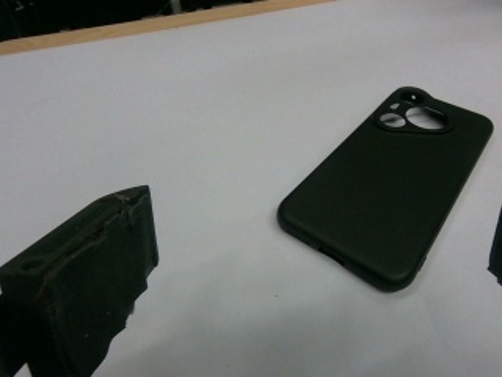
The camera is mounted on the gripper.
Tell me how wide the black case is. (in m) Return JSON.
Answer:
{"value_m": 0.076}
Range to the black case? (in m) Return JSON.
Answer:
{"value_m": 0.194}
